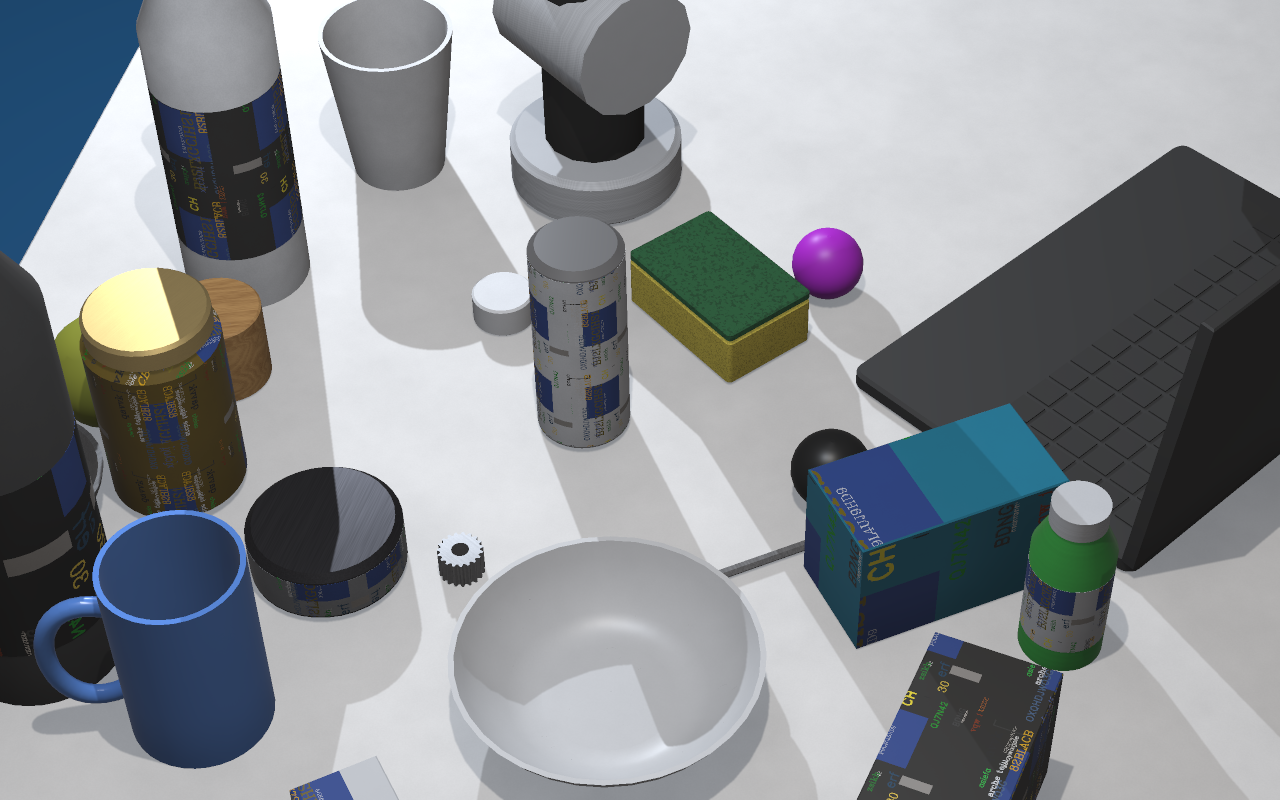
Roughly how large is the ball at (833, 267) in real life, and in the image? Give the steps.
Real size ≈ 4.2 cm
Edges: (804, 236), (852, 288)
Size in the image = √((852 - 804)² + (288 - 236)²) = 71 px
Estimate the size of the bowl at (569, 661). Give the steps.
Real size ≈ 15.9 cm
Edges: (448, 661), (765, 661)
Size in the image = 765 - 448 = 317 px
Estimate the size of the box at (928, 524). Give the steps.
Real size ≈ 14.7 cm
Edges: (806, 568), (1066, 476)
Size in the image = √((1066 - 806)² + (568 - 476)²) = 276 px
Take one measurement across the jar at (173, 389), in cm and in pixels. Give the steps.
Real size ≈ 7.3 cm
Edges: (94, 406), (231, 378)
Size in the image = √((231 - 94)² + (406 - 378)²) = 140 px
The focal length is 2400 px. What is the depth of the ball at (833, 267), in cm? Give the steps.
Distance = focal length · real size / size in the image = 2400 · 4.2 / 71 = 142.0 cm
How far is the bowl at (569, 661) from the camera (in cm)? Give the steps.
Distance = focal length · real size / size in the image = 2400 · 15.9 / 317 = 120.4 cm
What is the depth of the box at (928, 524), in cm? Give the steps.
Distance = focal length · real size / size in the image = 2400 · 14.7 / 276 = 127.8 cm
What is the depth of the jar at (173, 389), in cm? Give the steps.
Distance = focal length · real size / size in the image = 2400 · 7.3 / 140 = 125.1 cm
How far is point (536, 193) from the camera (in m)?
1.496
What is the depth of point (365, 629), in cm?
127.1
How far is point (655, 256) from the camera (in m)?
1.418
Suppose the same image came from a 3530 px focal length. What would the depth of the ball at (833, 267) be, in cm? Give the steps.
Distance = focal length · real size / size in the image = 3530 · 4.2 / 71 = 208.8 cm
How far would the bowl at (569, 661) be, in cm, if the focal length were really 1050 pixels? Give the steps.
Distance = focal length · real size / size in the image = 1050 · 15.9 / 317 = 52.7 cm
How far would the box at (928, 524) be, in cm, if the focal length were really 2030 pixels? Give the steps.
Distance = focal length · real size / size in the image = 2030 · 14.7 / 276 = 108.1 cm
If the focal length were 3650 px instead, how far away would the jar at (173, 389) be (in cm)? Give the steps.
Distance = focal length · real size / size in the image = 3650 · 7.3 / 140 = 190.3 cm
